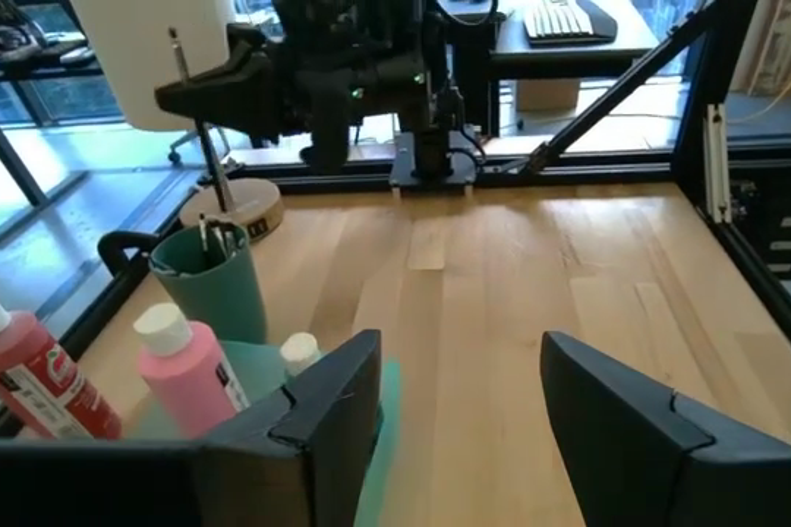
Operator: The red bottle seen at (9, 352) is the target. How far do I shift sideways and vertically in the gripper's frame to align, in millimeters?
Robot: 295 millimeters left / 111 millimeters down
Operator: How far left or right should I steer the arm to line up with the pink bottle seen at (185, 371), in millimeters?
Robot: 157 millimeters left
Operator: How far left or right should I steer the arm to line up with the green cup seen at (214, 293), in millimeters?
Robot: 186 millimeters left
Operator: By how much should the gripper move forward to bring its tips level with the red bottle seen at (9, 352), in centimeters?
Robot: Approx. 19.0 centimeters
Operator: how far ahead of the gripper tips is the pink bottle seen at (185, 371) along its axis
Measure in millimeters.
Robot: Approx. 162 millimeters
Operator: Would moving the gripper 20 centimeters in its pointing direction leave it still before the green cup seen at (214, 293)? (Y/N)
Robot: Y
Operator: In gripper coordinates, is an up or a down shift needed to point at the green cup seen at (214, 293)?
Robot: Down
